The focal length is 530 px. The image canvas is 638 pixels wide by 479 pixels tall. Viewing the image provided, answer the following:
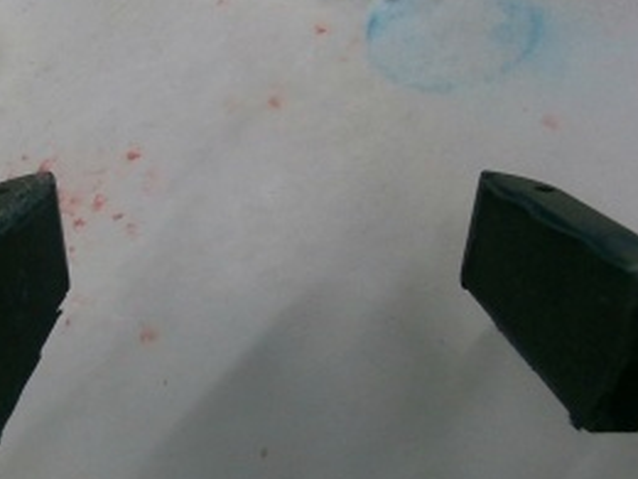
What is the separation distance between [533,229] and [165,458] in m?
0.088

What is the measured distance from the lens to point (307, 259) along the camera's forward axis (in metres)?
0.131

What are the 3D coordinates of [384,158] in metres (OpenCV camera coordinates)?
(0.016, -0.021, 0.140)

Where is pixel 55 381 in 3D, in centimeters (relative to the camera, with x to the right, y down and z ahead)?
(-6.7, 3.6, 12.7)

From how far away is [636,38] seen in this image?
14.3 centimetres

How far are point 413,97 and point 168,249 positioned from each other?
7.7cm

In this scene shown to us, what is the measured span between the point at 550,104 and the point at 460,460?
87 millimetres

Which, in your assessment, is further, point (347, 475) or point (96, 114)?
point (96, 114)

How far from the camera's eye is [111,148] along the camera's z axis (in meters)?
0.160

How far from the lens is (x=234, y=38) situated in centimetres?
17.1

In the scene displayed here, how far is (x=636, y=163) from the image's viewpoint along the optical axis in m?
0.128

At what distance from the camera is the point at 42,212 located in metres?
0.090

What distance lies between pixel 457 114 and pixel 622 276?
79 mm

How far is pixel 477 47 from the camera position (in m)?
0.151

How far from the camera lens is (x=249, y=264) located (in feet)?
0.437

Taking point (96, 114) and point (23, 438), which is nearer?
point (23, 438)

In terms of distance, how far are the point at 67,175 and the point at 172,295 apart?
0.060m

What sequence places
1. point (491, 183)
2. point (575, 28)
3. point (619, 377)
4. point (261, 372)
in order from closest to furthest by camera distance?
point (619, 377) → point (491, 183) → point (261, 372) → point (575, 28)

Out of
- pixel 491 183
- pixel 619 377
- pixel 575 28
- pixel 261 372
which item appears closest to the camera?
pixel 619 377

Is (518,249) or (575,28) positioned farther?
(575,28)

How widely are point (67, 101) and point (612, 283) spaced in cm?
16.8

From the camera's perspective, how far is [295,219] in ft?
0.449

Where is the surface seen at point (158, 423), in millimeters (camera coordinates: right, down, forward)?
(-37, 42, 118)
